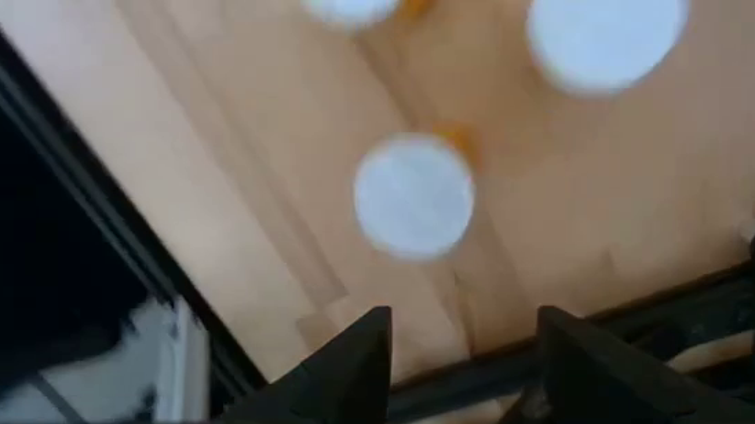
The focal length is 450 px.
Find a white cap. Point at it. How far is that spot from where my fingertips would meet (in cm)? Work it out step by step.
Where the fingertips would meet: pixel (473, 325), depth ≈ 10.9 cm
White cap: pixel (412, 187), depth ≈ 14.7 cm
Ahead = object depth − fingertip depth = 14.7 − 10.9 = 3.8 cm
Right of the fingertips ≈ -1.6 cm
Down from the fingertips ≈ -3.9 cm
Straight-line distance = √(ahead² + right² + down²) = √(3.8² + (-1.6)² + (-3.9)²) = 5.7 cm
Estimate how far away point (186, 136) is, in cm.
23.4
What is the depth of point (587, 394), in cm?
8.1
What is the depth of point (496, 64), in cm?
19.5
